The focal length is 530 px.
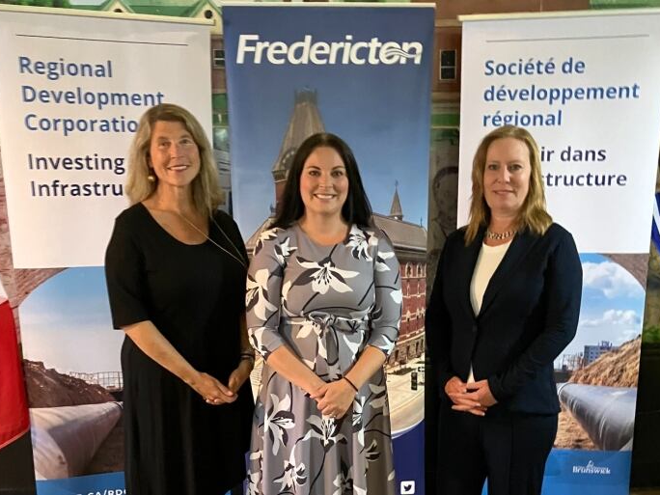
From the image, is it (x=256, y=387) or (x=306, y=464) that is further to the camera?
(x=256, y=387)

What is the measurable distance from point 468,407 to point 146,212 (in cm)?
135

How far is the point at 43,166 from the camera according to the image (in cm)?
228

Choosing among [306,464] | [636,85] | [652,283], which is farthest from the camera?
[652,283]

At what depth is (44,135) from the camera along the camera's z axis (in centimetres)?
226

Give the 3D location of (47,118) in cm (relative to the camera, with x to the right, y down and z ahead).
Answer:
(-117, -53, 225)

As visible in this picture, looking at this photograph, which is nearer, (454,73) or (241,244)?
(241,244)

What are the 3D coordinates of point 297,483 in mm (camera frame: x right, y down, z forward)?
(-110, 810, 1836)

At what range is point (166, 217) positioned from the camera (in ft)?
6.30

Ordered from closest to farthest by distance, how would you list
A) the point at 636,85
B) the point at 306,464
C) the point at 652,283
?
the point at 306,464 → the point at 636,85 → the point at 652,283

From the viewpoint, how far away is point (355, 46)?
2.25 metres

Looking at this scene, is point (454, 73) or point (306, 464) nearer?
point (306, 464)

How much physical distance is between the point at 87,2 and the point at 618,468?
325 centimetres

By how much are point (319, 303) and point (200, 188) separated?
2.20 feet

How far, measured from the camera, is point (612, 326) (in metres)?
2.46

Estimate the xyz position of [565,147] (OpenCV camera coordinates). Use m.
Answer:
(1.04, -0.44, 2.32)

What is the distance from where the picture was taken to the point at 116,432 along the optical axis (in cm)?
255

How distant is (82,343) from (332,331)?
1.28 metres

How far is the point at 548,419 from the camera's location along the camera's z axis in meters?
1.91

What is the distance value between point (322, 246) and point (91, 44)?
1326 mm

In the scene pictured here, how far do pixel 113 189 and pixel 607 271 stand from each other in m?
2.23

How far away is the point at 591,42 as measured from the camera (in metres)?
2.24

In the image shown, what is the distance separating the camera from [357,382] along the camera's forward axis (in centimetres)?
178
